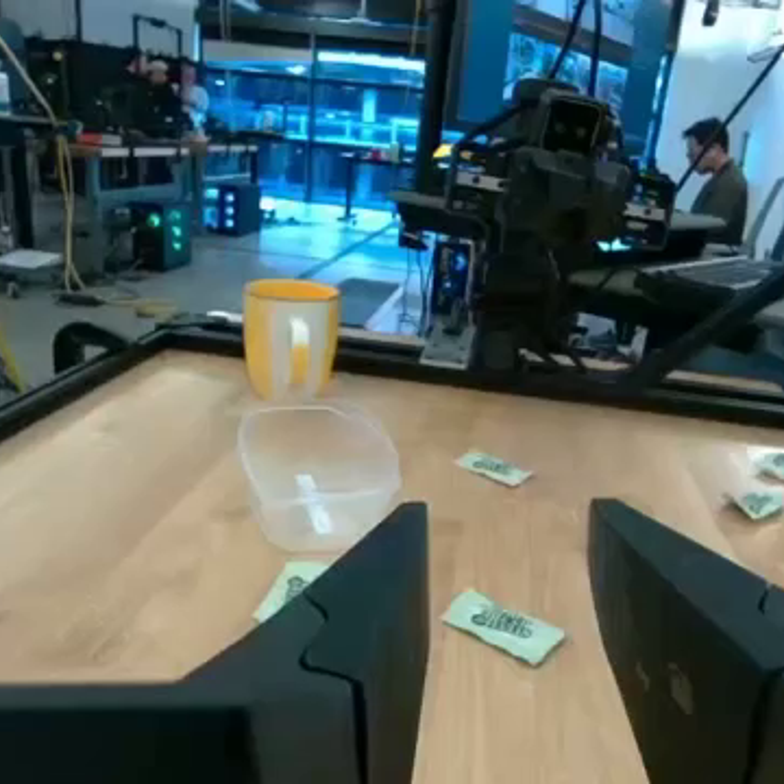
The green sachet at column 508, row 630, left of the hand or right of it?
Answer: The answer is right.
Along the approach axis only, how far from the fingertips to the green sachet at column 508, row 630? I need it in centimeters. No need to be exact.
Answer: 21 centimeters in the pointing direction.
